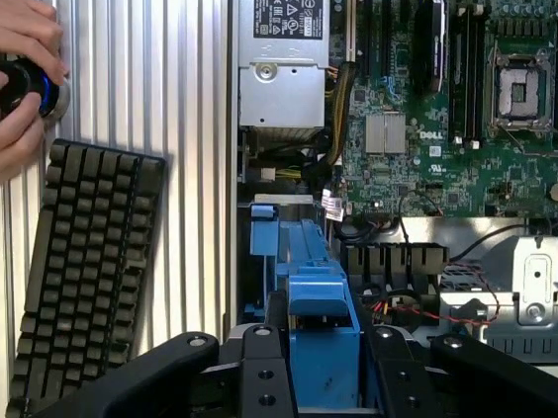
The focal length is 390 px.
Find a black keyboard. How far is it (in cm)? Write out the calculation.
Location: (97, 217)
Edges: (29, 277), (138, 297)
Apparent span = sqrt((138 - 29)**2 + (297 - 277)**2) = 111 px
True span ~ 12.1 cm
Depth = focal length * true span / apparent span = 390 * 12.1 / 111 = 42.5 cm
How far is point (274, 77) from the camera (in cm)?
28.8
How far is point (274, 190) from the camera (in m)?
0.370
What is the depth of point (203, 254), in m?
0.462
